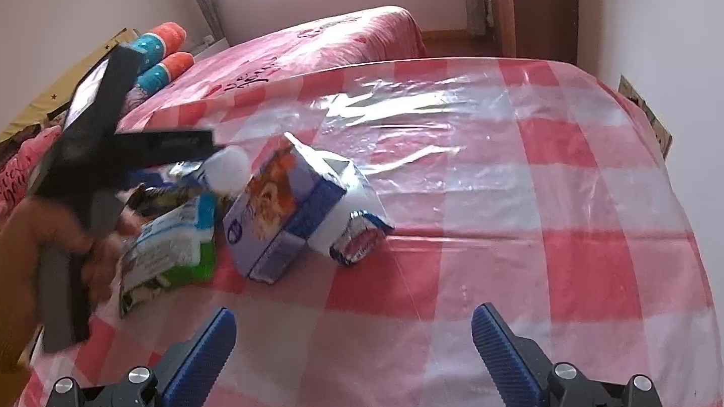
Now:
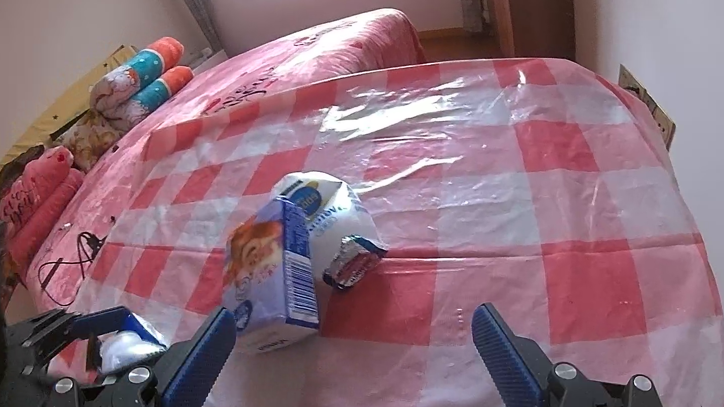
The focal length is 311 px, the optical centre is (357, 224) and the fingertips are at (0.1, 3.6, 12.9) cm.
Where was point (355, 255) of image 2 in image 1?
[363, 230]
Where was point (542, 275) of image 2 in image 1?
[543, 259]
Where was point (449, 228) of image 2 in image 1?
[454, 211]
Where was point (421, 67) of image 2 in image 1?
[428, 61]
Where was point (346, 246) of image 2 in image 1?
[354, 221]
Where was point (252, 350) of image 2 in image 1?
[254, 322]
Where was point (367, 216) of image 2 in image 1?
[374, 194]
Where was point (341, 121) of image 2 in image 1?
[348, 107]
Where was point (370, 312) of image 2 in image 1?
[376, 287]
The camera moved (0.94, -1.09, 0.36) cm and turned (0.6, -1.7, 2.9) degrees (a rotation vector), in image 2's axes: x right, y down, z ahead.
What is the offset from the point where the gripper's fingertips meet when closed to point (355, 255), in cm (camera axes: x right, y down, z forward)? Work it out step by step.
Same point in image 1: (363, 230)
Lens distortion: small
With the camera's turn undone = (363, 230) rotated by (-0.6, 1.7, -2.9) degrees = (373, 233)
Disparity in y = 233 - 255 = -22 px
Pixels from centre = 233 - 224 = 9 px
Depth = (focal length * move down - pixels from centre * move ahead) / disparity = (311 * (-1.09) - 9 * 0.36) / (-22) = (-338.99 - 3.24) / (-22) = -342.23 / (-22) = 15.6 cm
Right of the camera = (x - centre x) * depth / focal length = (355 - 357) * 15.6 / 311 = -0.1 cm
Down from the camera = (y - centre y) * depth / focal length = (255 - 224) * 15.6 / 311 = 1.6 cm
From the fingertips = (right, down, depth) - fingertips = (-0.1, 1.6, 15.6) - (0.1, 3.6, 12.9) = (-0.2, -2.0, 2.7) cm
Would the fingertips close on that exact spot? no
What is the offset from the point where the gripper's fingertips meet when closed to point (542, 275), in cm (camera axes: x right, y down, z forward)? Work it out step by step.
Same point in image 1: (543, 259)
Lens distortion: too large to triangulate
Depth by eye ≈ 13.3 cm
Right of the camera ≈ 9.2 cm
Down from the camera ≈ 2.5 cm
From the fingertips = (right, down, depth) - fingertips = (9.2, 2.5, 13.3) - (0.1, 3.6, 12.9) = (9.1, -1.1, 0.4) cm
Would the fingertips close on that exact spot? no
